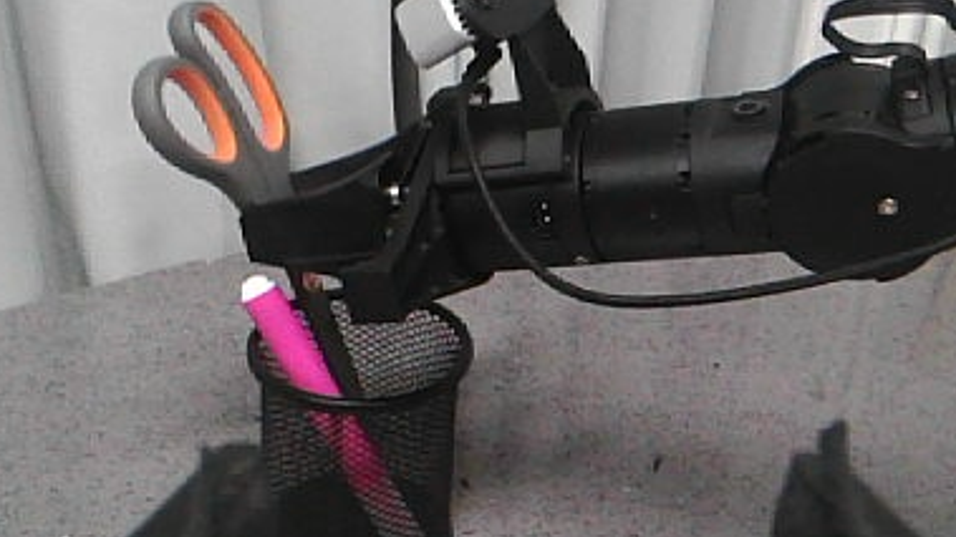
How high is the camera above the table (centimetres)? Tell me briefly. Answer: The camera is 36.0 cm above the table.
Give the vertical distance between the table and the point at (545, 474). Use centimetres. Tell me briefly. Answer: Measured up from the table, the point at (545, 474) is at 0.0 cm.
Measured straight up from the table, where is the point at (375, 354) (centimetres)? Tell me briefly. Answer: The point at (375, 354) is 7.9 cm above the table.
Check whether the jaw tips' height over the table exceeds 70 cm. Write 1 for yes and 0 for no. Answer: 0
